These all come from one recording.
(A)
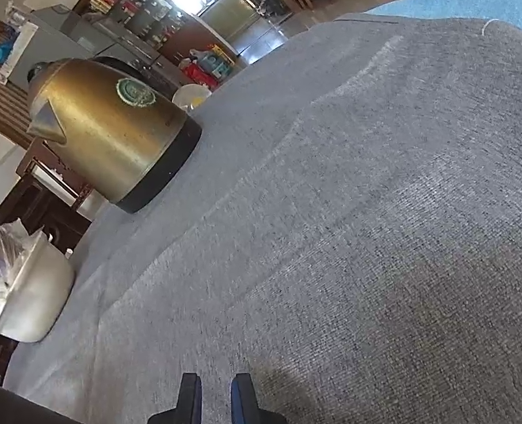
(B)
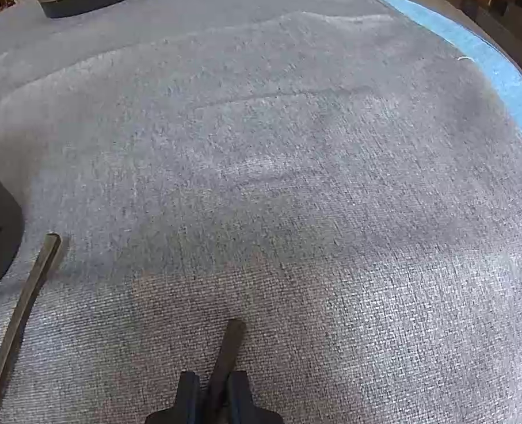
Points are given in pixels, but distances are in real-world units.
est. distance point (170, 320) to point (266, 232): 6 cm.
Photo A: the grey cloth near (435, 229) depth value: 12 cm.
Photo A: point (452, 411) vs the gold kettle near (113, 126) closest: Point (452, 411).
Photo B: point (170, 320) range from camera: 13 cm.
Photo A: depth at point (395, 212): 14 cm.
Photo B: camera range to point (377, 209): 17 cm.
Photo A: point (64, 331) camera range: 36 cm.
